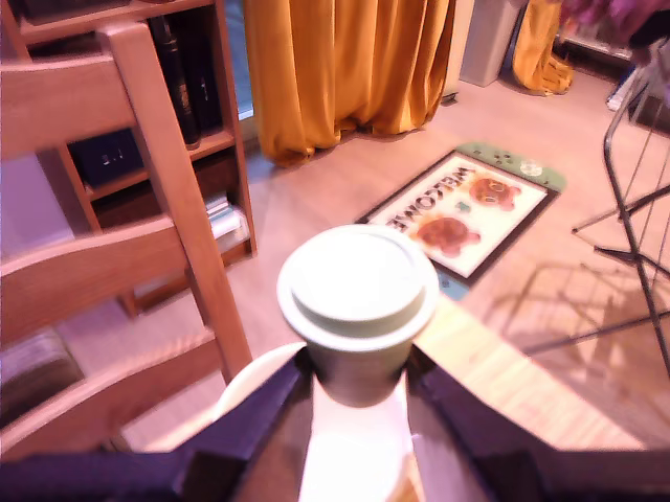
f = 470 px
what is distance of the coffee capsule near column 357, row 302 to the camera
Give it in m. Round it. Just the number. 0.10
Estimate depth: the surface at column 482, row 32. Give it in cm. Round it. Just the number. 224
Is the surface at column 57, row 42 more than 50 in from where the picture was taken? no
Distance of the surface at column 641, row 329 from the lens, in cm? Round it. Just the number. 126
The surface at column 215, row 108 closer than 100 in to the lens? yes
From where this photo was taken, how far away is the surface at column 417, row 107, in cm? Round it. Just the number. 198
